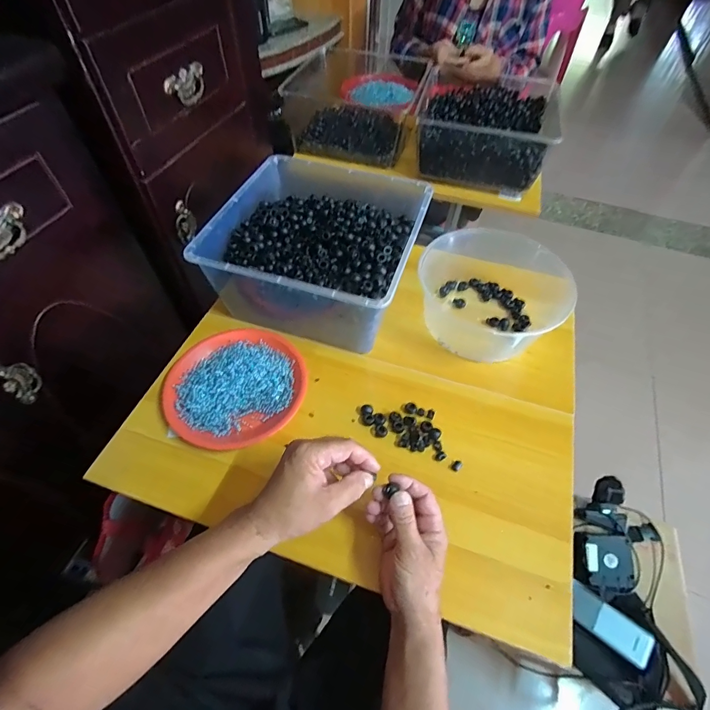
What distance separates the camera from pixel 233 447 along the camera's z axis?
518 mm

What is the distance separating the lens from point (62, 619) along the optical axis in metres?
0.317

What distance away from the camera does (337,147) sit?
0.994 meters

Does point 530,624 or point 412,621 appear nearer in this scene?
point 412,621

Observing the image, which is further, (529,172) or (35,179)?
(529,172)

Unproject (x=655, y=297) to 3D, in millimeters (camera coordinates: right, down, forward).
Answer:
(1317, -252, 1704)

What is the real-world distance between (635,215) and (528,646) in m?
1.970

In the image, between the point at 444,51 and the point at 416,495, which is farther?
the point at 444,51

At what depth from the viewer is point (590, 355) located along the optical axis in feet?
5.183

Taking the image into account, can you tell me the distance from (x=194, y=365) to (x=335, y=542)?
1.046 ft

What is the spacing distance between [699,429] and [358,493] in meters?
1.987

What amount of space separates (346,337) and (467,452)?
0.763ft

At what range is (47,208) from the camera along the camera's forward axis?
1.648 feet

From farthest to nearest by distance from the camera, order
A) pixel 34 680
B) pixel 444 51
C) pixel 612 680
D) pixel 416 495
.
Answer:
pixel 444 51 > pixel 612 680 > pixel 416 495 > pixel 34 680

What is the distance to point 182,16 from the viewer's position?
1.886 ft

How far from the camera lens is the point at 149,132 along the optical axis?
1.911ft

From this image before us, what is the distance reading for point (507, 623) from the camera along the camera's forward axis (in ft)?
1.410

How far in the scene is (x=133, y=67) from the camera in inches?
20.68

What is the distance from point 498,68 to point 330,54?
2.113 ft

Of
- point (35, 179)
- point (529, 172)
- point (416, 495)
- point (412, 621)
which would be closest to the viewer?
point (412, 621)

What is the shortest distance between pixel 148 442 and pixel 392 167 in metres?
0.820

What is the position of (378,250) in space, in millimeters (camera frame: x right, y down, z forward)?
(35, -160, 594)

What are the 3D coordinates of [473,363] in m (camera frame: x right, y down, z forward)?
(0.186, 0.013, 0.612)
